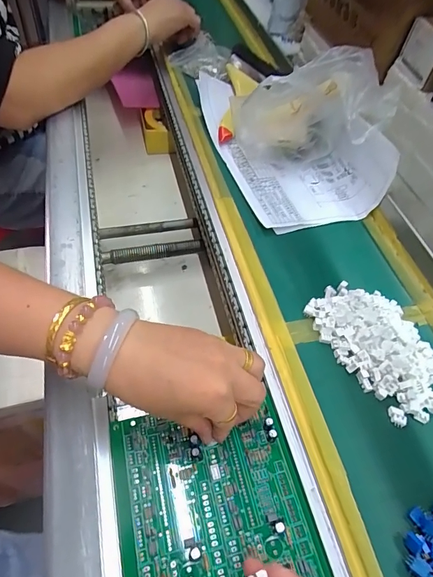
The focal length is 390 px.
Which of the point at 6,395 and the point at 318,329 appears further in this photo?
the point at 6,395

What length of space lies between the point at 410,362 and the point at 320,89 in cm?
33.5

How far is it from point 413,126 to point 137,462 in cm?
55.7

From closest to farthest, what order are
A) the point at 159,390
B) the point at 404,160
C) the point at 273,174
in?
the point at 159,390
the point at 273,174
the point at 404,160

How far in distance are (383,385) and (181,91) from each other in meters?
0.528

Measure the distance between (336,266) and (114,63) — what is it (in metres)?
0.459

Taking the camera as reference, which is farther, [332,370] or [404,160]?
[404,160]

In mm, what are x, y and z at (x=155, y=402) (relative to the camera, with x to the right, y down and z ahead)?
(-40, 74, 253)

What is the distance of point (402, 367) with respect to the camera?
0.338 meters

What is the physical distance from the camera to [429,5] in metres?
0.495

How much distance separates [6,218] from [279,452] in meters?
0.786

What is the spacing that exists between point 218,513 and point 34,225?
0.808m

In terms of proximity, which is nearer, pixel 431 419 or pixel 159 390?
pixel 159 390

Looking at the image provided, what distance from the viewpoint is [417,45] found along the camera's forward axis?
0.523 meters

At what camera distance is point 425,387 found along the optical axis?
339 mm

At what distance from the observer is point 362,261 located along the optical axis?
519 millimetres

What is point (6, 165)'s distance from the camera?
74.2cm

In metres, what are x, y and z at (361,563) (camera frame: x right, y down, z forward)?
(0.098, 0.186, 0.264)

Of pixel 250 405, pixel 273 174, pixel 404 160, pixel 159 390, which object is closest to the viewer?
pixel 159 390

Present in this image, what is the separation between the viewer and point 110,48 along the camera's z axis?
0.589 meters

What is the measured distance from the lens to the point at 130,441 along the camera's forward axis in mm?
309

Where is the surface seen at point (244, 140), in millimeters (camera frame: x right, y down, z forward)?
(35, -182, 481)

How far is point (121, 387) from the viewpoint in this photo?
250mm
